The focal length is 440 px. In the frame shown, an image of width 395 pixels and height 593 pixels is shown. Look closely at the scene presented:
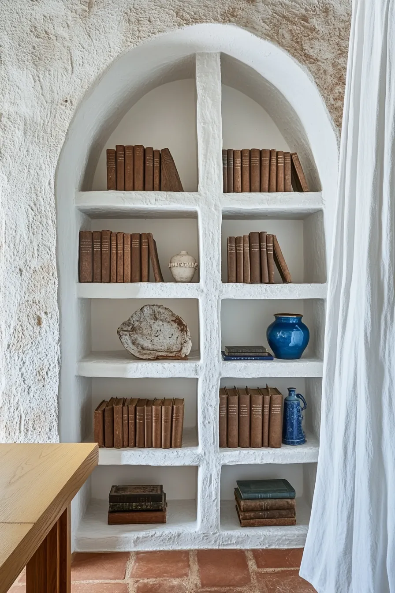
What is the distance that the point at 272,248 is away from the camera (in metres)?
2.37

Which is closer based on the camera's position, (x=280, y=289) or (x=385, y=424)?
(x=385, y=424)

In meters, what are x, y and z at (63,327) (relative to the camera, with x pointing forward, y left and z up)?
(2.14, 0.65, -0.15)

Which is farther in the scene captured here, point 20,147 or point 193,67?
point 193,67

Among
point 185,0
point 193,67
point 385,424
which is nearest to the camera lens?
point 385,424

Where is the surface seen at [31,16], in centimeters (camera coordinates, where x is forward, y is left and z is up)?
(207, 79, 132)

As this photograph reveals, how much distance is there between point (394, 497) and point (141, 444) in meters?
1.27

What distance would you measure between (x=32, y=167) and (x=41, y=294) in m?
0.61

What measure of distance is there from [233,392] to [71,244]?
3.85ft

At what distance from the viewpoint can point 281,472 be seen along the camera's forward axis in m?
2.60

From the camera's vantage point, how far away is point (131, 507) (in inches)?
91.2

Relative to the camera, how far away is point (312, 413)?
2.51m

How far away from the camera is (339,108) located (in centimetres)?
212

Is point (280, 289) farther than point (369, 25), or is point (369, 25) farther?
point (280, 289)

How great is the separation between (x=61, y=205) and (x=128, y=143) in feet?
2.29

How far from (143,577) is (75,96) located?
7.37 ft

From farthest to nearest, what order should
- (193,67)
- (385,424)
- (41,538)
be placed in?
(193,67) → (385,424) → (41,538)

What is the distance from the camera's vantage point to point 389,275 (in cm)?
151

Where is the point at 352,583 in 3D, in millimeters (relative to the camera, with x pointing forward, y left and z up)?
(1563, -551, -1020)

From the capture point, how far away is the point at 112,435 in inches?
90.0

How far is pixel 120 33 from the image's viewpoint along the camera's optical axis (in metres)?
2.07

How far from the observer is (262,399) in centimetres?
231
